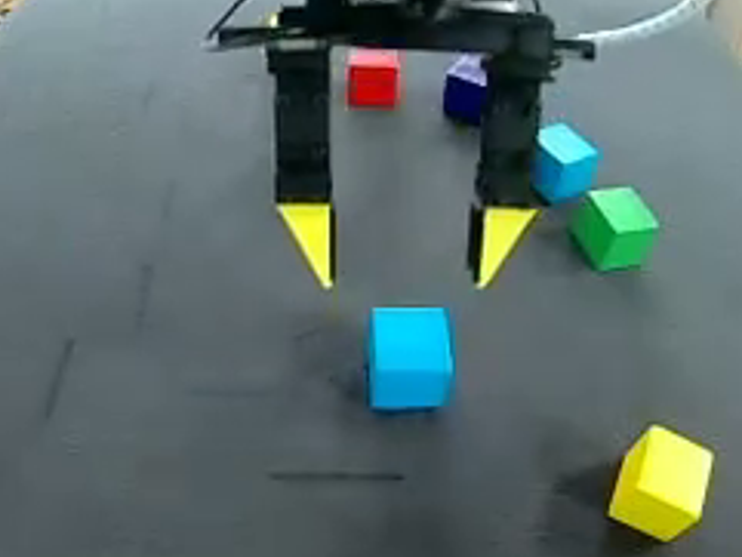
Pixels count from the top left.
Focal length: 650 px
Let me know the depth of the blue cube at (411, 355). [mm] About 249 mm
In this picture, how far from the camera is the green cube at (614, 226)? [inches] About 11.4 in
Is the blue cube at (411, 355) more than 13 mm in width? Yes
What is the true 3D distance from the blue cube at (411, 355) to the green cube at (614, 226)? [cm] About 13.4 cm
